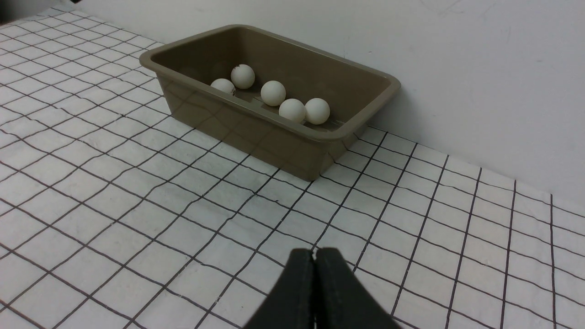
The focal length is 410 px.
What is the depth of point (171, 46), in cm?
57.9
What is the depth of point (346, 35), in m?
0.615
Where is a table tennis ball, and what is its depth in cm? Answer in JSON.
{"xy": [273, 92], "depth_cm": 64.4}
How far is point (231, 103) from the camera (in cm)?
47.6
